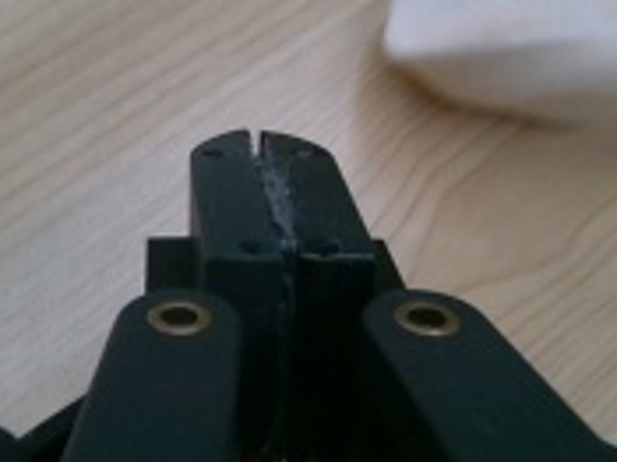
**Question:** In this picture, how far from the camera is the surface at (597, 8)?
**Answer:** 16.9 centimeters

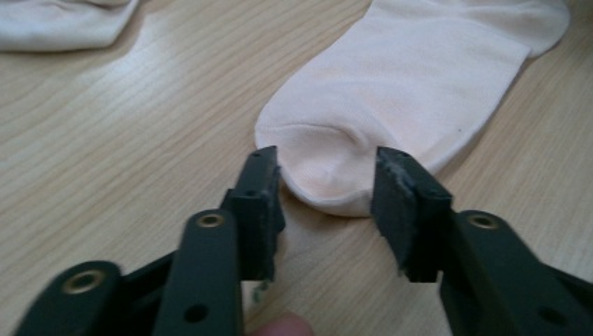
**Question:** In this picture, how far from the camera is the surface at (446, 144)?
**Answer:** 11.1 centimeters

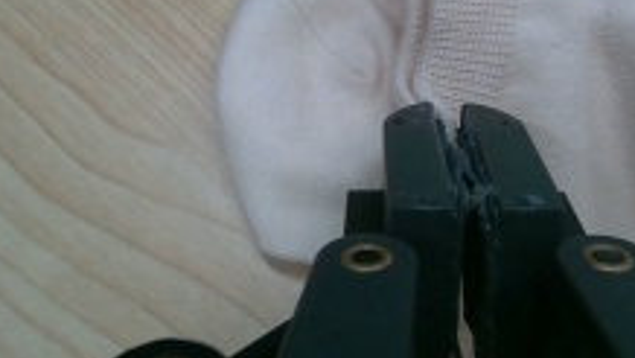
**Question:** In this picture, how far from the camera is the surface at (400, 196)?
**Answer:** 7.8 centimeters

